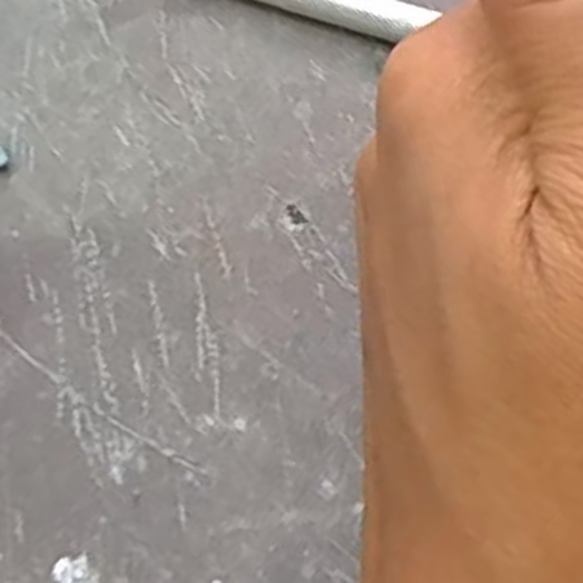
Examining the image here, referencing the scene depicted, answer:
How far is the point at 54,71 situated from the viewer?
0.20m

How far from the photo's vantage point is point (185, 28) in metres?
0.20

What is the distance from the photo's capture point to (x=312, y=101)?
18.9 cm

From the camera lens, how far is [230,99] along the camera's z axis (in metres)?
0.19

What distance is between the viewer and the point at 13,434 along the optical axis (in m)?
0.18

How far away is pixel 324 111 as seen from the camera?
18.8 cm

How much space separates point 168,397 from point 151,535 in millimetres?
23

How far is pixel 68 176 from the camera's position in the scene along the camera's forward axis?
0.19 metres

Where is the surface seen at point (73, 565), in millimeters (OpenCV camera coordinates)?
(-36, 45, 175)

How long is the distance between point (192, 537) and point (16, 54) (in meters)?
0.10

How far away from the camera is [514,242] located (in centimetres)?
9.8

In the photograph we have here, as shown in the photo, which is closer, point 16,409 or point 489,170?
point 489,170

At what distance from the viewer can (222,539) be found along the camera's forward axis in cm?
17.2

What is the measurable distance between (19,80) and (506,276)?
0.13 metres

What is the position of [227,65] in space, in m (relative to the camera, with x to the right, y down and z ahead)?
(-0.013, -0.046, 0.194)

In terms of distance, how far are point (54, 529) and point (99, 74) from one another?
0.283 ft

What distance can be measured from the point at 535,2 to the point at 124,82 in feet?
0.39

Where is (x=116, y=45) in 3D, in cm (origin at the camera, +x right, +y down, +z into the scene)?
(-3.6, -5.0, 19.8)

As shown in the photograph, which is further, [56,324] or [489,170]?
[56,324]

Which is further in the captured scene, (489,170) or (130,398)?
(130,398)
